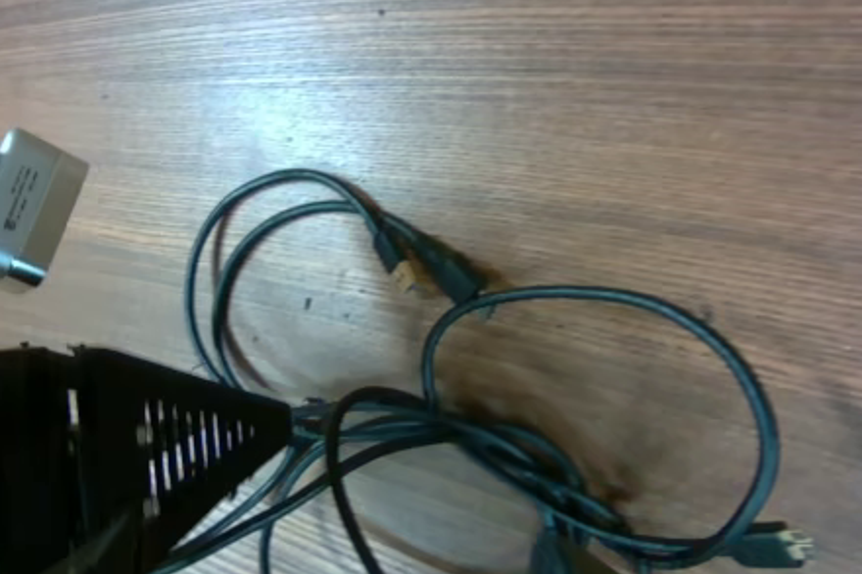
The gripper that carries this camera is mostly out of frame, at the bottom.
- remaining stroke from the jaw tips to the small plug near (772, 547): 0.104 m
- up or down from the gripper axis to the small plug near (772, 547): down
